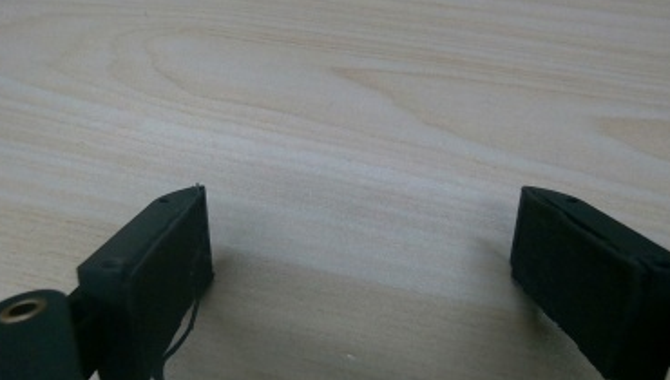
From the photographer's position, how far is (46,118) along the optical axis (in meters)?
0.126

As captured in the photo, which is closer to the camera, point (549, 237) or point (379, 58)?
point (549, 237)

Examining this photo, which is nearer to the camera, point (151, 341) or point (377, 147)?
point (151, 341)

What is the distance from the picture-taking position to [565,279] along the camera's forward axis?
7.5 centimetres

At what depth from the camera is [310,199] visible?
11.4 centimetres

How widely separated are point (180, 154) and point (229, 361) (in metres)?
0.062

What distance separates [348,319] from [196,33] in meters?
0.116

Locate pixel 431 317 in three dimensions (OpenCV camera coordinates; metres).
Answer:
(0.024, 0.032, 0.100)

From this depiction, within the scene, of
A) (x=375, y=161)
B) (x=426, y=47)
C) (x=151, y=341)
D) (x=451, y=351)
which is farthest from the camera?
(x=426, y=47)

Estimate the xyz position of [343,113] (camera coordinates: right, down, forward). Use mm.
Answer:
(3, -25, 129)

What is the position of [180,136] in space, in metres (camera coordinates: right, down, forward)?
(-0.049, -0.017, 0.124)

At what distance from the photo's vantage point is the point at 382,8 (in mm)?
153

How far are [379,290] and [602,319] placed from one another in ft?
0.160

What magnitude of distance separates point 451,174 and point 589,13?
0.319ft

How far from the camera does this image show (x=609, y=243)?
67 mm

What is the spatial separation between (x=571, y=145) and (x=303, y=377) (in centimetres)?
10.5

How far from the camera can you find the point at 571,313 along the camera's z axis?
7.5 centimetres

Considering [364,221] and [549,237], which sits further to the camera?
[364,221]

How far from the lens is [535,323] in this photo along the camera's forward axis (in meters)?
0.099

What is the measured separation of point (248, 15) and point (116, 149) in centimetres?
7.1

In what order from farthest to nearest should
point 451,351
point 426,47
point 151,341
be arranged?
point 426,47 > point 451,351 > point 151,341

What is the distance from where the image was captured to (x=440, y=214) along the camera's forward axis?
0.113 metres

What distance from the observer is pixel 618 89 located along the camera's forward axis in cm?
13.5
